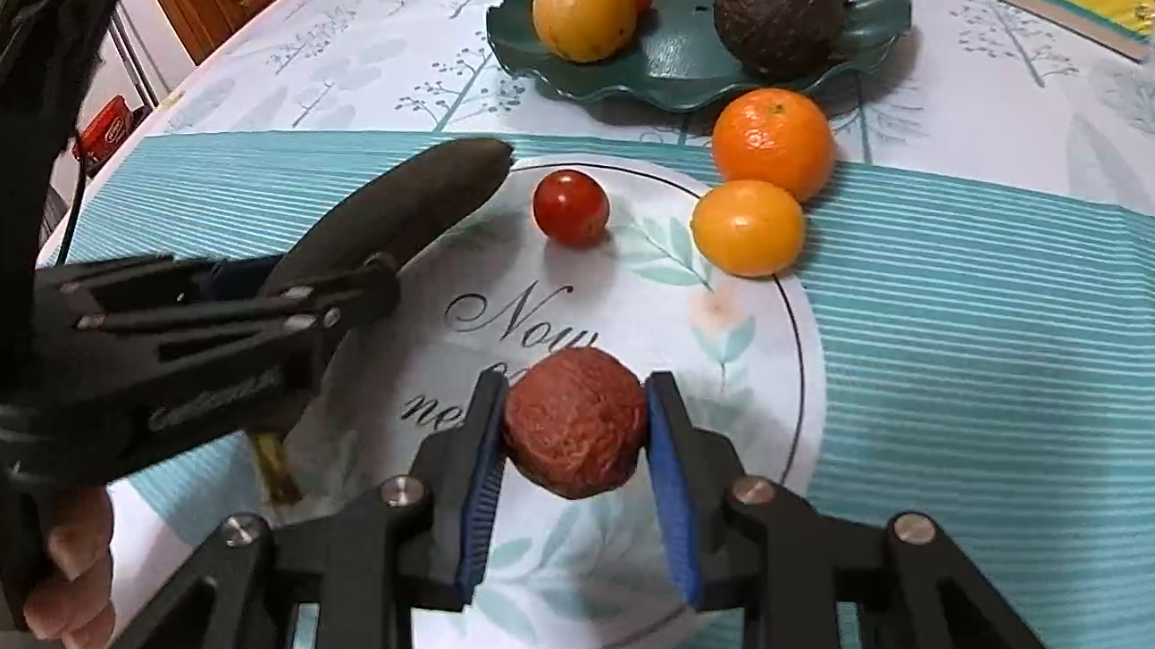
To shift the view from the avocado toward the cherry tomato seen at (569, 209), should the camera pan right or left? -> Left
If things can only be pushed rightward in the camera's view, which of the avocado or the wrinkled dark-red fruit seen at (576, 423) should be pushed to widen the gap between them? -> The avocado
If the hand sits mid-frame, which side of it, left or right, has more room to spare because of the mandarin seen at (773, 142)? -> Left
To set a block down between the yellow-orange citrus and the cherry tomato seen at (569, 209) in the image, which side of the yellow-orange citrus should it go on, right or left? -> Left
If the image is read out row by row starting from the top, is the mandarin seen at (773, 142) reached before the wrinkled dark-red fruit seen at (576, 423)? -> Yes
